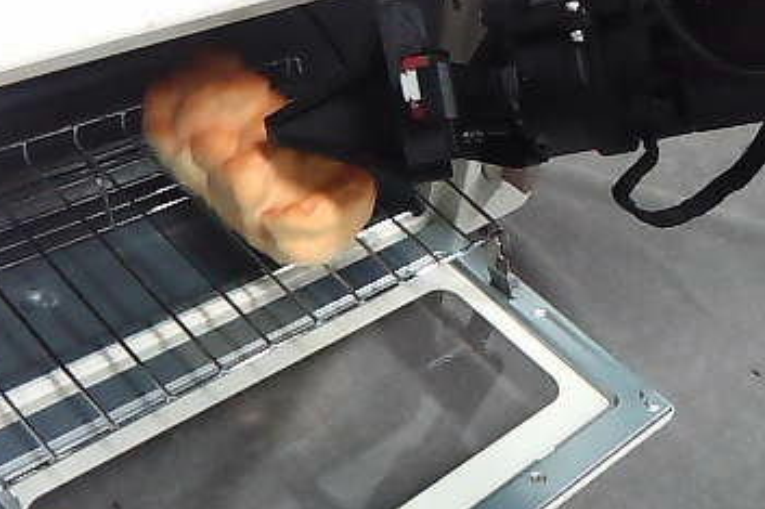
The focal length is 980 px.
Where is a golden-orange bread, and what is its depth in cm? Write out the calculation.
Location: (297, 204)
Edge pixels: (167, 79), (346, 246)
Size in the image = √((346 - 167)² + (246 - 79)²) = 245 px
Actual size ≈ 10.0 cm
Depth = focal length · actual size / size in the image = 980 · 10.0 / 245 = 40.0 cm
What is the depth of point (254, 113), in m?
0.400
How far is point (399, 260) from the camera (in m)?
0.506
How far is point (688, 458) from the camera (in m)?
0.509
